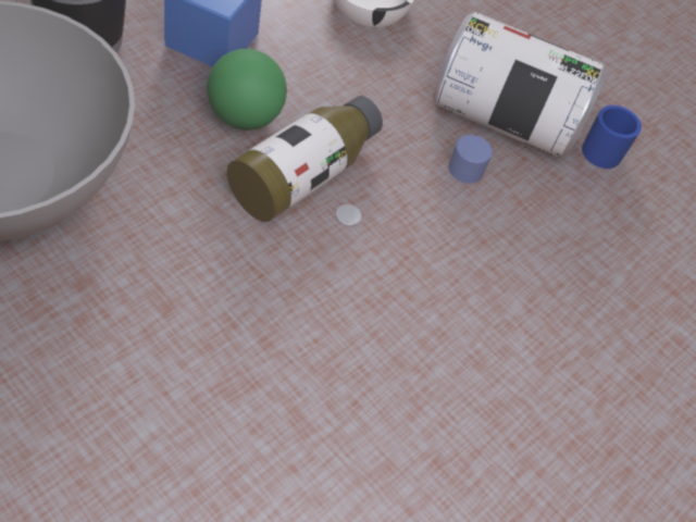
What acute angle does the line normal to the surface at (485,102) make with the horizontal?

about 6 degrees

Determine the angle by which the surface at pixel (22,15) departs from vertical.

about 11 degrees

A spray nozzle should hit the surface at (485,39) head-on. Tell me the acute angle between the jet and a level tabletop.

about 74 degrees

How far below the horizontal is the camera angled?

about 54 degrees

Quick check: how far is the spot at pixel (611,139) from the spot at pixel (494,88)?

about 10 centimetres

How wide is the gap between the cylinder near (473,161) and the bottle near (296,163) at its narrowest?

about 5 centimetres

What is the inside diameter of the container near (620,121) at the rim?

about 3 centimetres

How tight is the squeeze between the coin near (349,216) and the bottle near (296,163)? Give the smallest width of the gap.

about 2 centimetres

